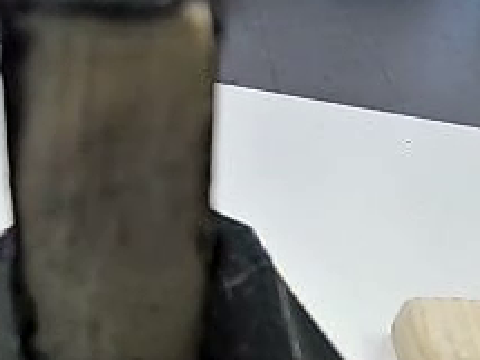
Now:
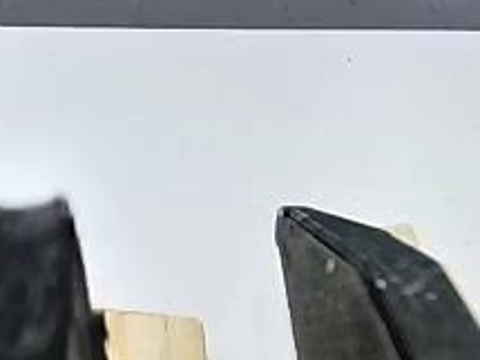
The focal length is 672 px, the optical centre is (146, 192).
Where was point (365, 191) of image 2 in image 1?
[438, 265]
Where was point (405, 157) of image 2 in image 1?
[474, 240]
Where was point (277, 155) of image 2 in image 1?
[345, 217]
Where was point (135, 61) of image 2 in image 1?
hidden
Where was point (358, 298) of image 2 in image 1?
on the gripper
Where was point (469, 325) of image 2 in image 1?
on the gripper
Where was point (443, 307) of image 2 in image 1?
on the gripper
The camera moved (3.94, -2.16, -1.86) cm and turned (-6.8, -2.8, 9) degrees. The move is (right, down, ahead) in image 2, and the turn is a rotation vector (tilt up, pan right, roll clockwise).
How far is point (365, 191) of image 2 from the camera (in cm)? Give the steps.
In image 1: (438, 265)
Lens distortion: small
Without the rotation = (438, 265) rotated by (6.8, 2.8, -9) degrees = (479, 136)
Shift in x = 479 - 365 = 114 px
Pixels from centre = 479 - 146 = 333 px
Depth = (focal length * move right - pixels from centre * move ahead) / shift = (672 * 3.94 - 333 * (-1.86)) / 114 = (2647.68 - (-619.38)) / 114 = 3267.06 / 114 = 28.7 cm
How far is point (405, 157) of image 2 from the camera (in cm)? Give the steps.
In image 1: (474, 240)
Lens distortion: small
Without the rotation = (474, 240) rotated by (6.8, 2.8, -9) degrees = (514, 105)
Shift in x = 514 - 405 = 109 px
Pixels from centre = 514 - 146 = 368 px
Depth = (focal length * move right - pixels from centre * move ahead) / shift = (672 * 3.94 - 368 * (-1.86)) / 109 = (2647.68 - (-684.48)) / 109 = 3332.16 / 109 = 30.6 cm
